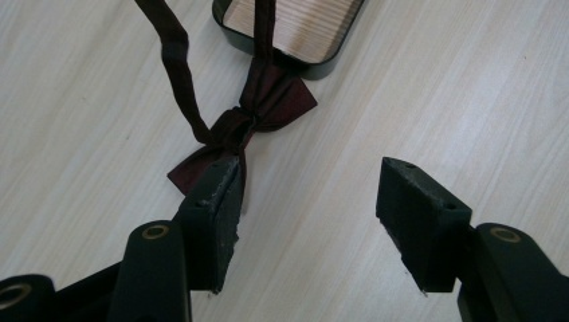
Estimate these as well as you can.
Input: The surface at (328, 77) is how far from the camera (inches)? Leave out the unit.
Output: 9.0
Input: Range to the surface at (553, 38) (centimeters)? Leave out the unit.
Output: 21.8
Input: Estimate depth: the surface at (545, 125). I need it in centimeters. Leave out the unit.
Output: 21.1
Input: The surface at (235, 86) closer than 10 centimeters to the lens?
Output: nope
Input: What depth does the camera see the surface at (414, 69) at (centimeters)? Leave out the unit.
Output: 22.3
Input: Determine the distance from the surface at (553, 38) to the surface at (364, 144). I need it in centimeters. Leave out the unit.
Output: 16.3
